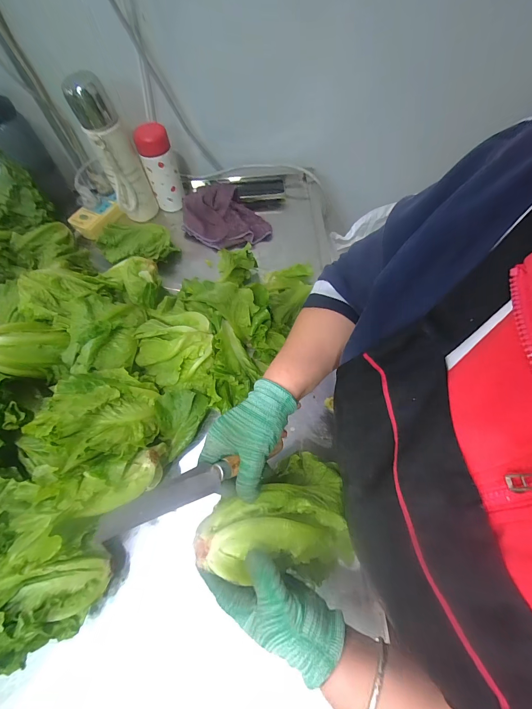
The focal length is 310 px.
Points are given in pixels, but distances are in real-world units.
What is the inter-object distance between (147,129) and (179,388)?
1.632 ft

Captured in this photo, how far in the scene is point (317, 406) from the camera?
1.592 ft

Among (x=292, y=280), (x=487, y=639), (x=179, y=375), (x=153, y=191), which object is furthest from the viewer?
(x=153, y=191)

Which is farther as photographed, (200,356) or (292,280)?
(292,280)

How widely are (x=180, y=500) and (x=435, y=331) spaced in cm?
24.0

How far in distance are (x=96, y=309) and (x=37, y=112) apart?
1.565 ft

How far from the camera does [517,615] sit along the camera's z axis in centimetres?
15.9

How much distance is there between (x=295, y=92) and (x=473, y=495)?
81.6cm

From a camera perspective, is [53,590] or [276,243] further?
[276,243]

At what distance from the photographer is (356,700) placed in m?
0.243

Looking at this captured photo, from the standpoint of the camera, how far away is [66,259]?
0.568 meters

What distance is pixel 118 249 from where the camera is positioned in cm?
61.5

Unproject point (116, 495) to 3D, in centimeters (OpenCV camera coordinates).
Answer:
(-17.8, 16.7, 36.5)

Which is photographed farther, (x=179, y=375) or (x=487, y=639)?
(x=179, y=375)

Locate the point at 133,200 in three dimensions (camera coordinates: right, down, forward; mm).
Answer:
(-280, -326, 651)

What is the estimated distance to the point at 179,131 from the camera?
0.670 metres

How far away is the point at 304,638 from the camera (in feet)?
0.839

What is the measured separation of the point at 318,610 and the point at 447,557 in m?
0.157

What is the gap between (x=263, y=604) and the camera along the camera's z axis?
0.265 metres

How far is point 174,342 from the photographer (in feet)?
1.541

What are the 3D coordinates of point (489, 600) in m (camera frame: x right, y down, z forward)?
(0.122, 0.134, 0.167)

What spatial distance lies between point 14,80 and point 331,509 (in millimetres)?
874

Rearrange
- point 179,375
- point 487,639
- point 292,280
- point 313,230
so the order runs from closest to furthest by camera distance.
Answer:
1. point 487,639
2. point 179,375
3. point 292,280
4. point 313,230
